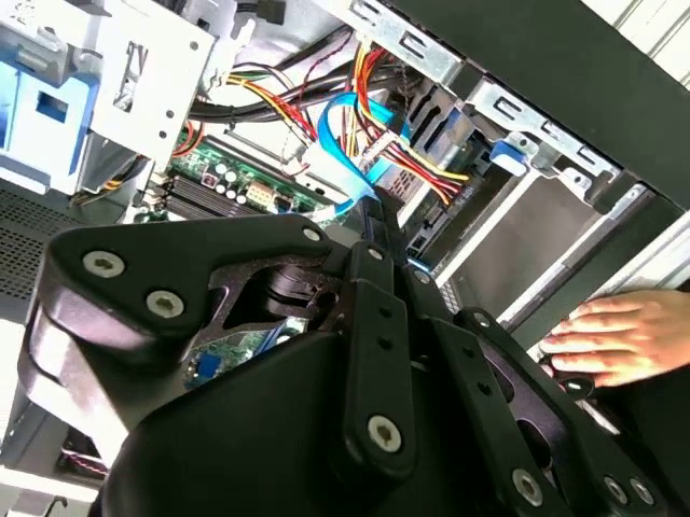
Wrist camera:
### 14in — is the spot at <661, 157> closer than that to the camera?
yes

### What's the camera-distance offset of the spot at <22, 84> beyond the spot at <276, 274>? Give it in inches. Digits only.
2.1

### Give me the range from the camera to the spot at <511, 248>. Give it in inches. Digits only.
11.7

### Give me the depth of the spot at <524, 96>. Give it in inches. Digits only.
6.6

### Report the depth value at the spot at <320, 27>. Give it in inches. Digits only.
12.0

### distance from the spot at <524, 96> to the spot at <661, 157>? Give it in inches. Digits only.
2.8

